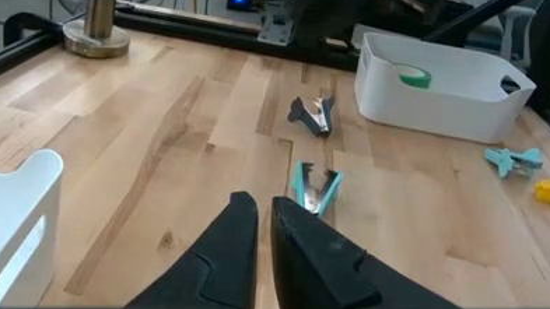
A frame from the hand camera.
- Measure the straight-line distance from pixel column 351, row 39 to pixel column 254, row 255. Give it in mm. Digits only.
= 798
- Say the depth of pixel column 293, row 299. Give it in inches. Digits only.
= 3.4
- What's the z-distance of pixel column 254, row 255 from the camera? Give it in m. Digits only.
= 0.082
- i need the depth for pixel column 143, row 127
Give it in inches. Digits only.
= 18.4
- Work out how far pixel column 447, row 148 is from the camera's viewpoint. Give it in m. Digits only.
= 0.564
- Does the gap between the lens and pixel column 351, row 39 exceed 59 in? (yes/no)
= No.
